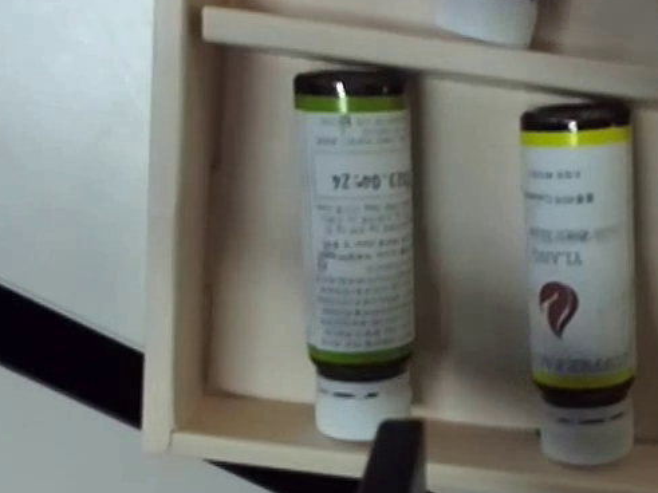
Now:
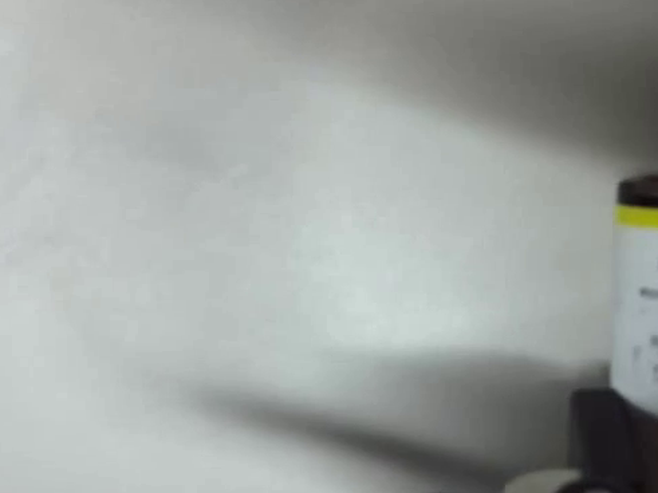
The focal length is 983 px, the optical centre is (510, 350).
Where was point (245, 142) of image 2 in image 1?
out of view
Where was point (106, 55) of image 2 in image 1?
out of view
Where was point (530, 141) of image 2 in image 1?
out of view
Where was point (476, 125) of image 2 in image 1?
out of view
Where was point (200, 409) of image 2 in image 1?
out of view
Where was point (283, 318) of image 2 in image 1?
out of view
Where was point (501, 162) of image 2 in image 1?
out of view
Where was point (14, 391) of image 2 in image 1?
out of view
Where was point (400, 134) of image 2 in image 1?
out of view
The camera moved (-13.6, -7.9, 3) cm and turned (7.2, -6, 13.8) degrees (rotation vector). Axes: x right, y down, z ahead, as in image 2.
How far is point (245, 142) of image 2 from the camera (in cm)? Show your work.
Same point in image 1: out of view, so can't triangulate
Estimated depth ≈ 17.6 cm
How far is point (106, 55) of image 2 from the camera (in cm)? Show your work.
Same point in image 1: out of view, so can't triangulate
Estimated depth ≈ 17.2 cm
